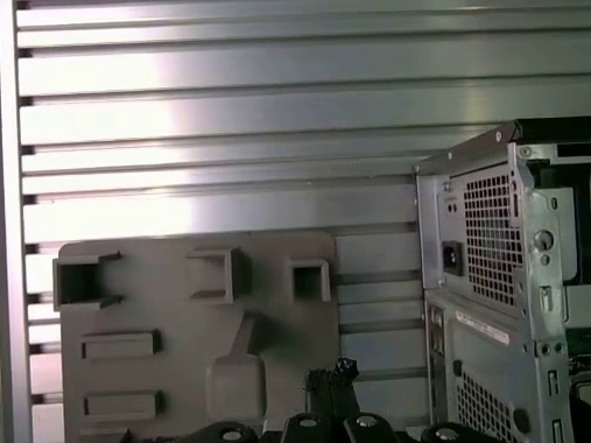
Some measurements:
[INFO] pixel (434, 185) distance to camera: 36.6 cm
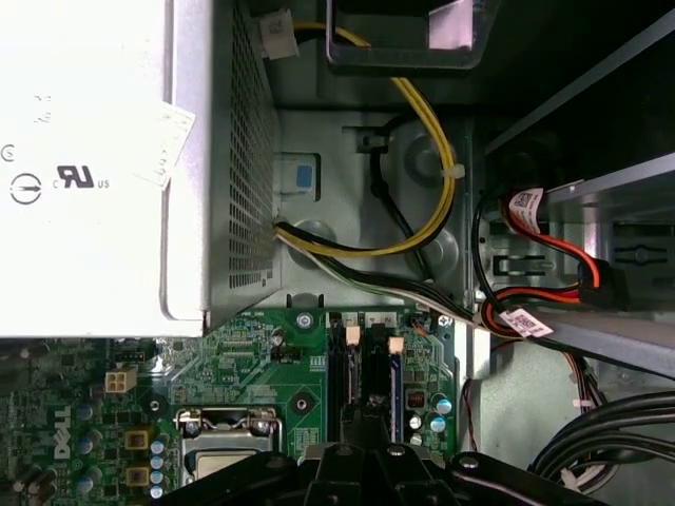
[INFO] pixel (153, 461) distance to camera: 20.4 cm
